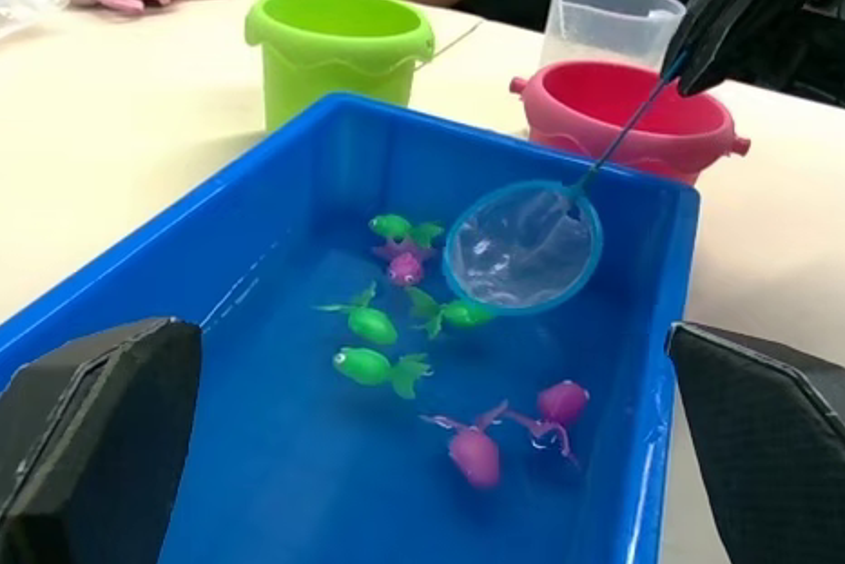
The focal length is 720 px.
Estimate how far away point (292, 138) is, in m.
0.34
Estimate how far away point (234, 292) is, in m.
0.33
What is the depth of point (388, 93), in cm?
45.3
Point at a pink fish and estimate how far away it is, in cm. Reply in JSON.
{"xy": [407, 272], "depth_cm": 35.1}
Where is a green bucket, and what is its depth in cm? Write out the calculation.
Position in the image: (350, 51)
Endpoints: (263, 62), (432, 32)
Apparent size = sqrt((432 - 263)**2 + (62 - 32)**2) = 172 px
Actual size ~ 11.0 cm
Depth = focal length * actual size / apparent size = 720 * 11.0 / 172 = 46.0 cm
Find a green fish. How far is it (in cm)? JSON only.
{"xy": [358, 363], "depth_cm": 28.6}
